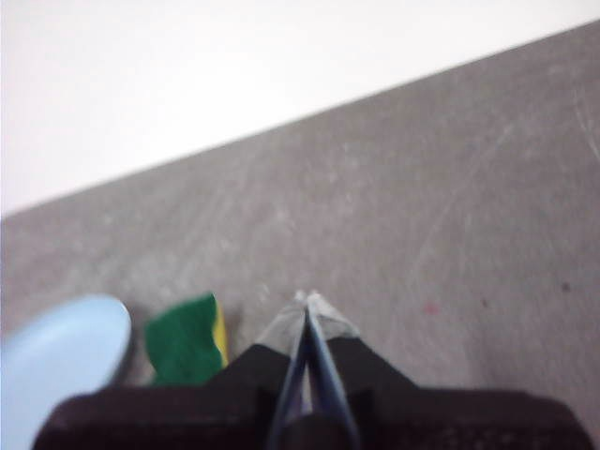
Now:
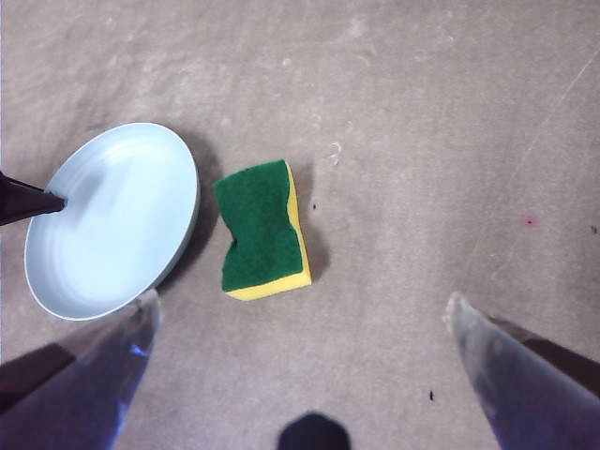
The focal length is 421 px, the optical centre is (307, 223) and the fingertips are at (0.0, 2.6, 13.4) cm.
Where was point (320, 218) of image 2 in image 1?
[245, 344]
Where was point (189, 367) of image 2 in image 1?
out of view
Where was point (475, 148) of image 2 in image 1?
[378, 269]
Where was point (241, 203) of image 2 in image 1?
[168, 334]
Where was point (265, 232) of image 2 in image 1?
[188, 352]
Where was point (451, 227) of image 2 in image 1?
[366, 327]
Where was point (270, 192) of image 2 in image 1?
[197, 319]
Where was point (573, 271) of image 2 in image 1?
[473, 339]
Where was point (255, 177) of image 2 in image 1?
[184, 310]
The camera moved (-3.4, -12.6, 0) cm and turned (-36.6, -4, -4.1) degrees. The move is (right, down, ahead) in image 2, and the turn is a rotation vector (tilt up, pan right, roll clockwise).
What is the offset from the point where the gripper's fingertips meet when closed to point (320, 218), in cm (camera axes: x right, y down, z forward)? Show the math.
Match in image 1: (245, 344)
Lens distortion: small
Corrected for the turn = (245, 344) rotated by (36.6, 4, 4.1) degrees = (276, 61)
Disparity in y = 61 - 218 = -157 px
Pixels from centre = 61 - 223 = -162 px
Depth = (focal length × move down - pixels from centre × move ahead) / disparity = (421 × (-12.6) - (-162) × 0) / (-157) = (-5304.6 - 0) / (-157) = -5304.6 / (-157) = 33.8 cm
Right of the camera = (x - centre x) × depth / focal length = (320 - 307) × 33.8 / 421 = 1.0 cm
Down from the camera = (y - centre y) × depth / focal length = (218 - 223) × 33.8 / 421 = -0.4 cm
Offset = (right, down, depth) - fingertips = (1.0, -0.4, 33.8) - (0.0, 2.6, 13.4) = (1.0, -3.0, 20.4) cm
If I closed now, would that point be between the fingertips? no
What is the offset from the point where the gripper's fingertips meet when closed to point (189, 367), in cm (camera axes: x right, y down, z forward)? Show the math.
Match in image 1: out of view, so can't triangulate
Depth by eye ≈ 34.1 cm
Right of the camera ≈ -9.5 cm
Down from the camera ≈ 11.5 cm
Offset = (right, down, depth) - fingertips = (-9.5, 11.5, 34.1) - (0.0, 2.6, 13.4) = (-9.5, 8.9, 20.7) cm
If I closed now, would that point be between the fingertips? no
